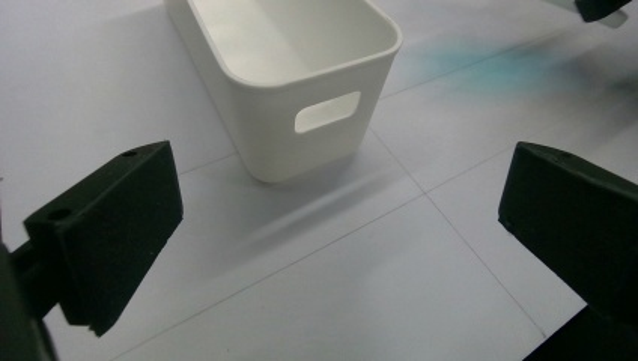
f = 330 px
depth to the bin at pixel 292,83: 14.7 cm.
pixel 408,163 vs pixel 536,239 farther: Pixel 408,163.
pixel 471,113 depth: 28.1 cm.
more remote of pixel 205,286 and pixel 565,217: Pixel 205,286.
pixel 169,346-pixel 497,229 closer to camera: Pixel 169,346.
